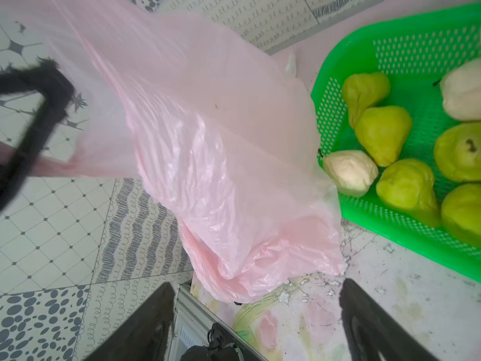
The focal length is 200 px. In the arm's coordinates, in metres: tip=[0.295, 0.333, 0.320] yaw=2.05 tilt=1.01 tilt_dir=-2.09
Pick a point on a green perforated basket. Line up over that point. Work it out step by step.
Green perforated basket: at (422, 47)
Going straight down, the gripper lands at: (387, 264)
Error right in the image ≈ 0.104 m
Error up in the image ≈ 0.269 m
Image right, in the arm's axes = (cos(yaw), sin(yaw)) = (cos(2.05), sin(2.05)) = (-0.461, 0.887)
Image up, in the arm's axes = (-sin(yaw), cos(yaw)) = (-0.887, -0.461)
Move = error right × image right + error up × image up = 0.104 × (-0.461, 0.887) + 0.269 × (-0.887, -0.461) = (-0.287, -0.032) m
Goal = tip + move = (0.295, 0.333) + (-0.287, -0.032) = (0.008, 0.301) m
Length of the move = √((-0.287)² + (-0.032)²) = 0.289 m
Lined up to begin with (within 0.02 m)? 0.289 ≥ 0.02, so no
